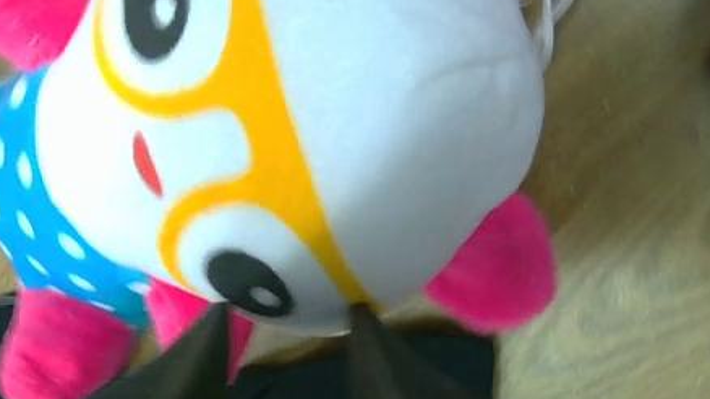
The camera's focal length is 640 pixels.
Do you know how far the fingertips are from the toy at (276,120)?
53 millimetres from the fingertips.
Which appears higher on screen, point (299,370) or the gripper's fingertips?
The gripper's fingertips are higher in the frame.
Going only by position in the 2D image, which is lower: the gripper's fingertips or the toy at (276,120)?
In the 2D image, the gripper's fingertips appear lower than the toy at (276,120).
